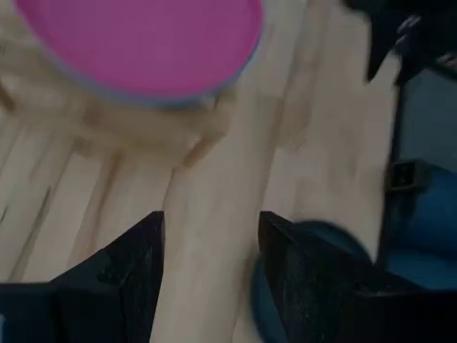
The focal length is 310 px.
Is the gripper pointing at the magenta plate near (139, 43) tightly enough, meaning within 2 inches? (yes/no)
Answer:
No
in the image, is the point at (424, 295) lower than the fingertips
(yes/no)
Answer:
Yes
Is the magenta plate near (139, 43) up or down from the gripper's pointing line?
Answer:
Up
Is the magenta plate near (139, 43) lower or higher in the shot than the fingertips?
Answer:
Higher
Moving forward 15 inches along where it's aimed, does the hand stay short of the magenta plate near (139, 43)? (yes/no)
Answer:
No
